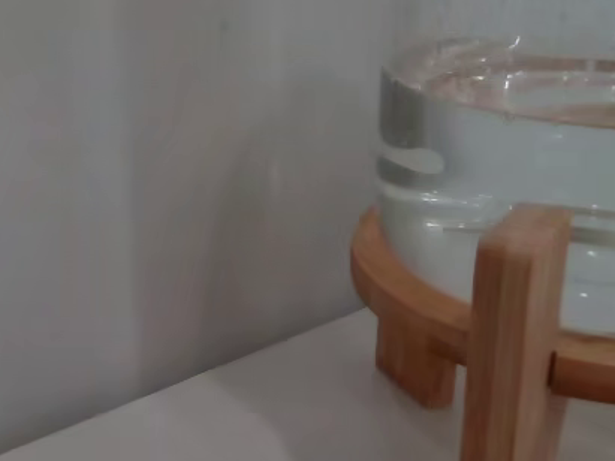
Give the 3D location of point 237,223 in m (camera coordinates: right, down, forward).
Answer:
(-0.033, -0.003, 0.429)

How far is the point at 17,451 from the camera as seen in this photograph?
371 mm

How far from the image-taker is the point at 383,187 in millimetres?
308

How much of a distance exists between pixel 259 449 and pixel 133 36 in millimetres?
176

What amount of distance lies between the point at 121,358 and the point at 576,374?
21.9 centimetres

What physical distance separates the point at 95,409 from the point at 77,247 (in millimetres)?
81

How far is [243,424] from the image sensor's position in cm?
39.4

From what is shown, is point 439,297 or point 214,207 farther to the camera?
point 214,207

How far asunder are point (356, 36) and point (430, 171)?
17.7 centimetres

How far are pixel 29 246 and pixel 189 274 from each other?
0.275 feet

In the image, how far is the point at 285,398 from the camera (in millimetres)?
414

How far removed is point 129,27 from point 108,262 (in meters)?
0.10

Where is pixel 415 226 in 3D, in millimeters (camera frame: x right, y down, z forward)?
(34, -1, 292)

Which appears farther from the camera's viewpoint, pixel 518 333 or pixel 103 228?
pixel 103 228

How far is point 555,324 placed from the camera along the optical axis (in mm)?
255

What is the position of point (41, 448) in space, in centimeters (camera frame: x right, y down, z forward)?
(-11.0, 9.0, 37.3)

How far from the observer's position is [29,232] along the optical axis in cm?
35.8

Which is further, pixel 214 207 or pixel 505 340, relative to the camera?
pixel 214 207

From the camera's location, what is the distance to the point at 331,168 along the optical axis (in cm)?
45.9

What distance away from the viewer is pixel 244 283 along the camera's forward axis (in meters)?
0.44

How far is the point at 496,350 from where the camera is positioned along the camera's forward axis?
23.4 centimetres
